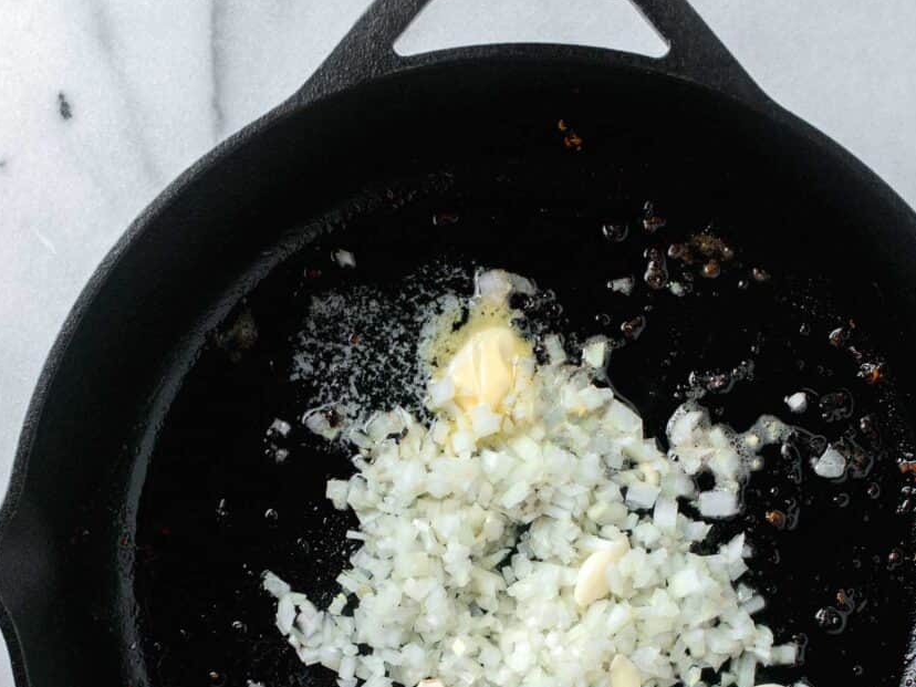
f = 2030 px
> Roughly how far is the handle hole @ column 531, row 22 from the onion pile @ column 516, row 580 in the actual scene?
The distance is about 17.8 cm.
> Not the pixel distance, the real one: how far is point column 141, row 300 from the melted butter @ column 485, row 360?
11.1 cm or so.
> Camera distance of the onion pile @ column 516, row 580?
Depth: 61.9 cm.
